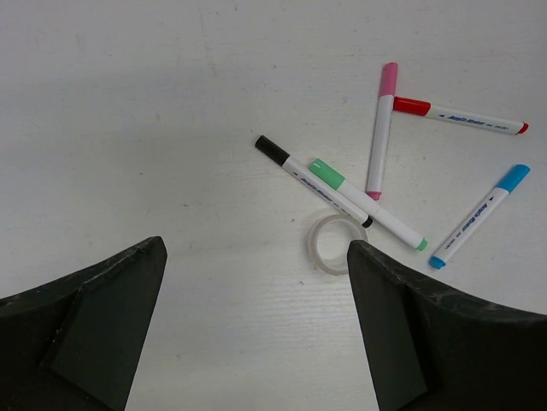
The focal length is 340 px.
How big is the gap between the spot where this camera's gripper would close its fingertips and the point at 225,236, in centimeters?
14.8

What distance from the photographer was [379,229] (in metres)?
0.299

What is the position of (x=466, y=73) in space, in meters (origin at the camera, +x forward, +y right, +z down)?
(0.306, 0.184, -0.125)

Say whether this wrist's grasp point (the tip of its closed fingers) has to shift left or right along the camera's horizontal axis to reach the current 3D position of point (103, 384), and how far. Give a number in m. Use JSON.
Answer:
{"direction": "left", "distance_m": 0.042}

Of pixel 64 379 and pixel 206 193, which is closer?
pixel 64 379

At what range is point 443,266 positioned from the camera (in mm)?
295

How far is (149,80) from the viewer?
0.966 ft

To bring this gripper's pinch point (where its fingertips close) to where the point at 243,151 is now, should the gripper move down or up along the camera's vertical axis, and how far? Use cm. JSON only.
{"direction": "up", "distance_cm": 6.7}

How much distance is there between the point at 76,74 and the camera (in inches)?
11.50

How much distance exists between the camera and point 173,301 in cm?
29.2

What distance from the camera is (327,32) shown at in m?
0.301

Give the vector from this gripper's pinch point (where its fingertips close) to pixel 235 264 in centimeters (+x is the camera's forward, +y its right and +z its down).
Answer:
(14.5, -2.2, 3.2)

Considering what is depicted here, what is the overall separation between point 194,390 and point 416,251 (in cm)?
23.2

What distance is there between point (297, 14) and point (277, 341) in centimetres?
29.2

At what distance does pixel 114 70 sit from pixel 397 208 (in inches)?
11.01

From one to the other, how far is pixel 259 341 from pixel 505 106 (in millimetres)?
310

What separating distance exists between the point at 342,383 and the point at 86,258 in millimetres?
250

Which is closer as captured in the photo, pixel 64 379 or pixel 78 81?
pixel 64 379

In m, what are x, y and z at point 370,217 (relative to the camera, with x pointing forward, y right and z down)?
(0.293, 0.090, 0.008)

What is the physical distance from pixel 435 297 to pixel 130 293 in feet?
0.305

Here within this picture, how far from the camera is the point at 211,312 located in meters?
0.293

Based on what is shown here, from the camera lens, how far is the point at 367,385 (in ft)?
0.973

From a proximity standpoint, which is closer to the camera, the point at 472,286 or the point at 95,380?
the point at 95,380

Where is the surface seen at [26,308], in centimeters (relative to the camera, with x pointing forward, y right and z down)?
(7.0, -5.1, 2.1)

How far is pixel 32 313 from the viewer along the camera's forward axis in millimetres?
67
